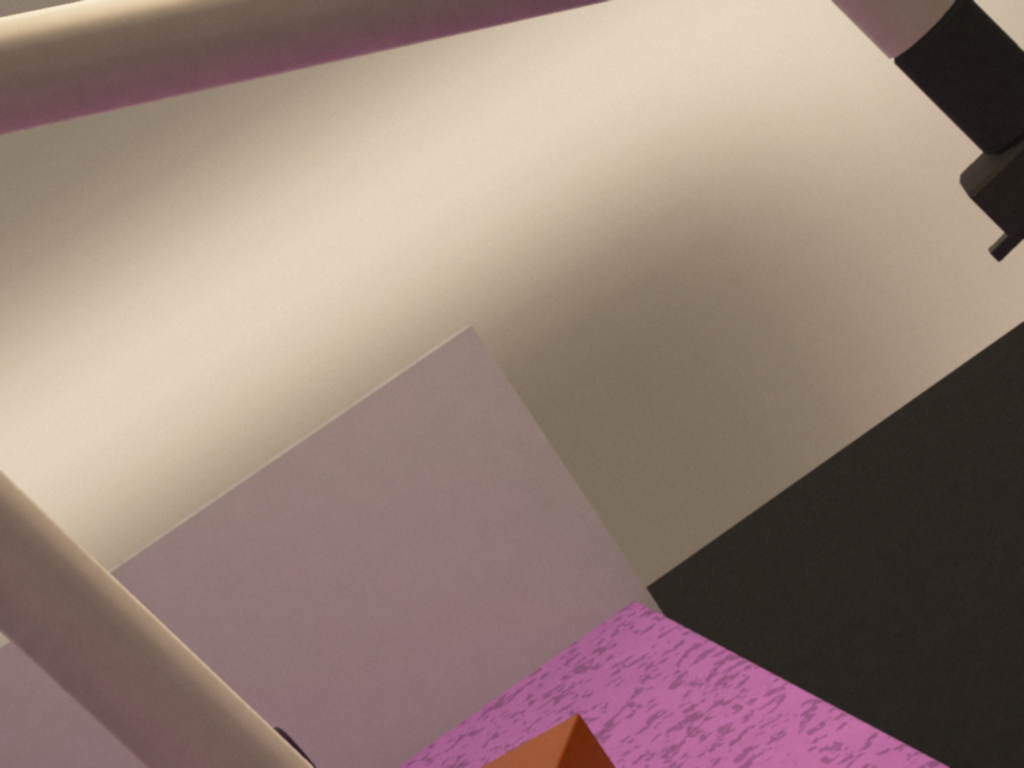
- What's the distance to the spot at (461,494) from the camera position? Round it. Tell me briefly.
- I'd say 185 centimeters.
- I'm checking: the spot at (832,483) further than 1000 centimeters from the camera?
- No.
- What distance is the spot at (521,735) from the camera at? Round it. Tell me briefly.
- Maybe 174 centimeters.
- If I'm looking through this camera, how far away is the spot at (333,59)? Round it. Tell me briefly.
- Estimated at 108 centimeters.
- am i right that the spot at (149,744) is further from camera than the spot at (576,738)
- No.
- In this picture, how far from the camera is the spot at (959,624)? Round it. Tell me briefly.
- 438 centimeters.
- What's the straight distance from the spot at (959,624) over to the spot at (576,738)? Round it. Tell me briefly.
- Roughly 310 centimeters in a straight line.
